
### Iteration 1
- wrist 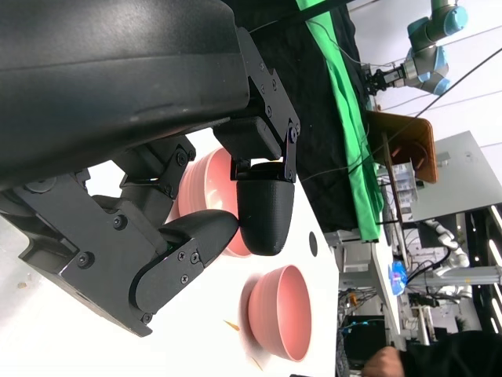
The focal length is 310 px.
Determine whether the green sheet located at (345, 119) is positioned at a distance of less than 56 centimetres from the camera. no
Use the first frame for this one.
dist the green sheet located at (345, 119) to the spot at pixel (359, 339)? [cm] I'd say 261.6 centimetres.
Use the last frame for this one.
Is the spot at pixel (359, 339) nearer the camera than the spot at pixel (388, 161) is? no

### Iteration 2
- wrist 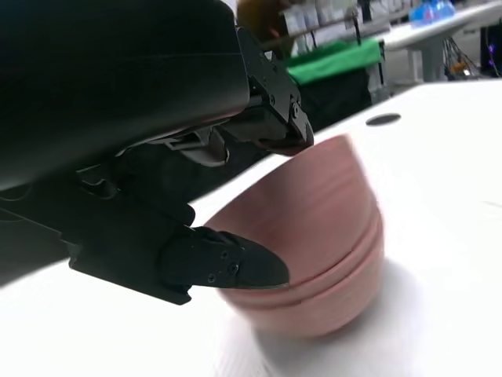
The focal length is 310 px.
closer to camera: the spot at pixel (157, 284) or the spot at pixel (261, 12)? The spot at pixel (157, 284) is nearer.
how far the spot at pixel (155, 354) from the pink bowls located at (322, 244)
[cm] Approximately 17.1 centimetres.
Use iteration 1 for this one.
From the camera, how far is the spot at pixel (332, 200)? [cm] Somewhere near 112.5 centimetres.
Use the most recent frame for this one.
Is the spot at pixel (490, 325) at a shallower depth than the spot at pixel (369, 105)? yes
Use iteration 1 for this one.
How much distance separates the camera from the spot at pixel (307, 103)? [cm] The depth is 93.9 centimetres.
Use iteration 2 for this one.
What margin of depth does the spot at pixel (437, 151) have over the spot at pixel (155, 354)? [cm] By about 15.8 centimetres.
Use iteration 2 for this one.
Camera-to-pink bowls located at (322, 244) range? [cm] Approximately 14.8 centimetres.
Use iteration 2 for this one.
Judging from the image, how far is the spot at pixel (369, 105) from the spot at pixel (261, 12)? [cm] Around 46.5 centimetres.
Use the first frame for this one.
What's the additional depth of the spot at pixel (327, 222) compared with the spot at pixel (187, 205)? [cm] It's 86.5 centimetres farther away.
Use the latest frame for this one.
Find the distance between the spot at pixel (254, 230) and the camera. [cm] That's 14.0 centimetres.
